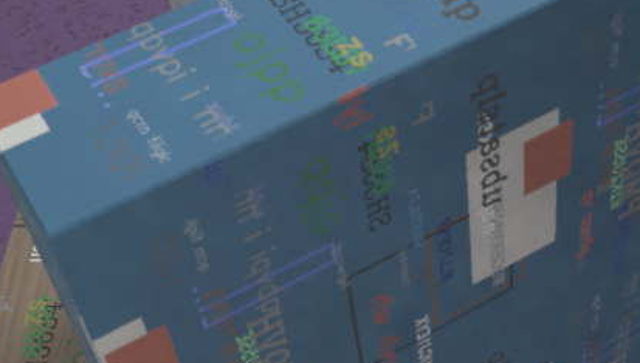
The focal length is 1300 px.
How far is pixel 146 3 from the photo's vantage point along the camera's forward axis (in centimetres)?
82.2

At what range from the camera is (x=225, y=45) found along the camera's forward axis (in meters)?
0.339

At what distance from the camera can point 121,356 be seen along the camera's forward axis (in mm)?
342

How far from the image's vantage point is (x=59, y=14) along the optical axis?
2.704ft

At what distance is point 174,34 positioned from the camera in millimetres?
343

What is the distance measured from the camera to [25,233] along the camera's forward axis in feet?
2.317

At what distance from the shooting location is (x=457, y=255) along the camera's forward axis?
0.389 metres

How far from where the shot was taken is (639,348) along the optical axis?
19.40 inches

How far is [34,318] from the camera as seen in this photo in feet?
2.189
